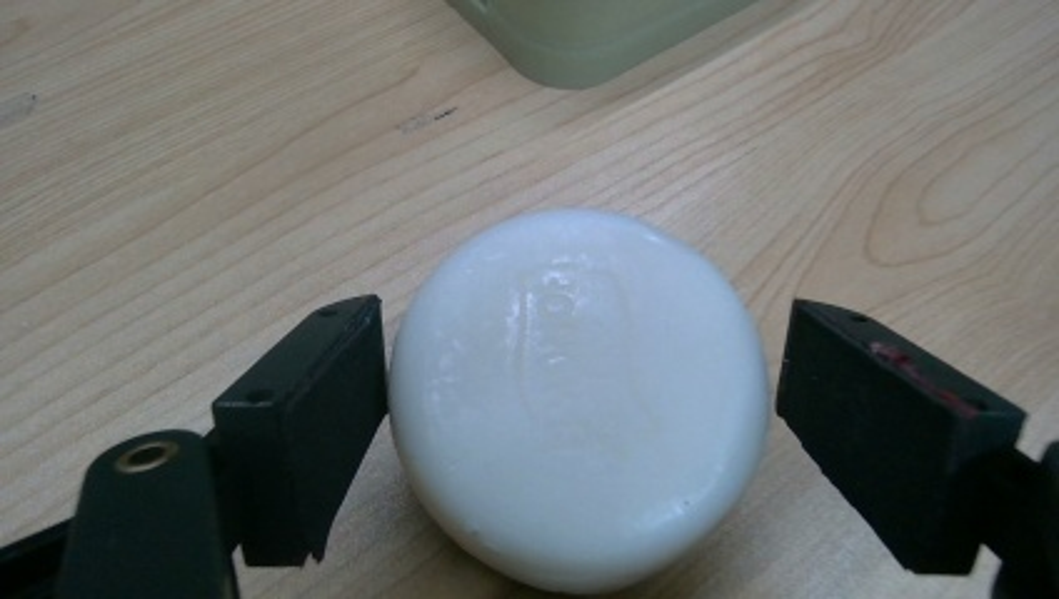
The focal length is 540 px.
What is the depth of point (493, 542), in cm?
7.2
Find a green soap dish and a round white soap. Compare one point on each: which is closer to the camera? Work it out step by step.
Green soap dish: pixel (570, 43), depth ~ 14.9 cm
Round white soap: pixel (578, 388), depth ~ 7.8 cm
Depths: 7.8 < 14.9
Closer: round white soap
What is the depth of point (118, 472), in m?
0.059
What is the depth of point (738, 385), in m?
0.079
